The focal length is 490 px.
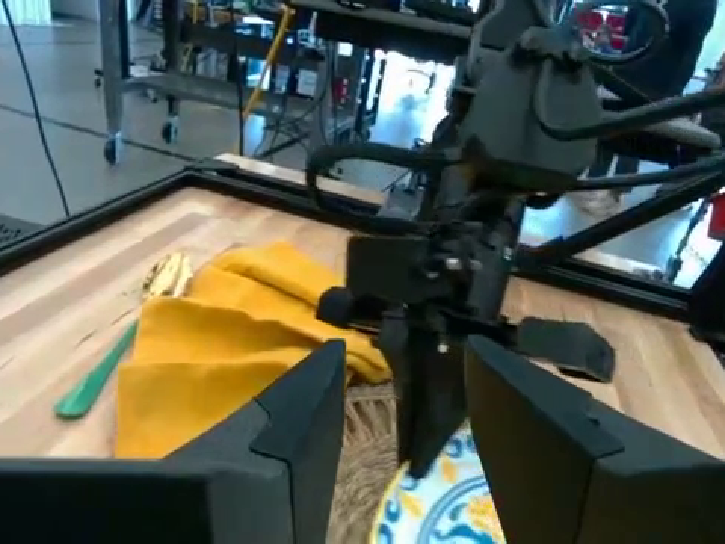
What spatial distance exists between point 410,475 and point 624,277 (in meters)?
0.515

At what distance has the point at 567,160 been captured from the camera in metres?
0.232

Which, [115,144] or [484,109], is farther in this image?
[115,144]

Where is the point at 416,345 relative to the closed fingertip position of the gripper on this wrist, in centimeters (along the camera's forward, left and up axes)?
(16.9, -2.0, -2.1)

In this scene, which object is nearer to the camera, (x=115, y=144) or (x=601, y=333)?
(x=601, y=333)

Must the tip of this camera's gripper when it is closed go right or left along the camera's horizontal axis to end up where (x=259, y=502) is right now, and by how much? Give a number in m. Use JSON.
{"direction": "left", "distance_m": 0.020}

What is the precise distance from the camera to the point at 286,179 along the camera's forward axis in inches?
31.51

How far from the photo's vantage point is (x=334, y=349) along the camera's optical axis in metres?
0.098

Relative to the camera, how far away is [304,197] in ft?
2.424

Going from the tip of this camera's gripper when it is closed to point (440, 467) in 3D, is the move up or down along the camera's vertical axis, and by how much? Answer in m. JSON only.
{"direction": "down", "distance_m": 0.108}

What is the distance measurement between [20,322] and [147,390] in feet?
0.511

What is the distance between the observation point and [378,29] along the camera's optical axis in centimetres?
89.3

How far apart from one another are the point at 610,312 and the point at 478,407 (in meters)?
0.597

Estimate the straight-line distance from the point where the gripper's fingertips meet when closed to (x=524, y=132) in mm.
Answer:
164

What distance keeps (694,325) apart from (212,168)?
2.316 ft

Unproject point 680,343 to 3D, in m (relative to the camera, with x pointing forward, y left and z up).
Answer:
(0.578, -0.379, -0.086)

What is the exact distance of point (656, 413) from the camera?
1.485ft

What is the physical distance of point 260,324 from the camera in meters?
0.418

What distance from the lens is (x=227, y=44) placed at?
9.929 ft

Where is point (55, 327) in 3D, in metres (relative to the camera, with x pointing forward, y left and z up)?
(0.408, 0.259, -0.046)

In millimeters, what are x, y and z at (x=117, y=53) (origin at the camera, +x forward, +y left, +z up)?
(2736, 1379, 1225)

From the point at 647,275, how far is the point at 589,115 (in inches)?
21.82

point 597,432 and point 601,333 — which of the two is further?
point 601,333

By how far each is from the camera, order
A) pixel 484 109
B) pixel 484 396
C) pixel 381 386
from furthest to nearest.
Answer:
1. pixel 381 386
2. pixel 484 109
3. pixel 484 396

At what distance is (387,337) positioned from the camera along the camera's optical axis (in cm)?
28.7

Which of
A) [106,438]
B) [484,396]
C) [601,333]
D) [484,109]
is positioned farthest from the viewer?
[601,333]

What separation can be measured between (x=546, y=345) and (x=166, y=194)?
23.33 inches
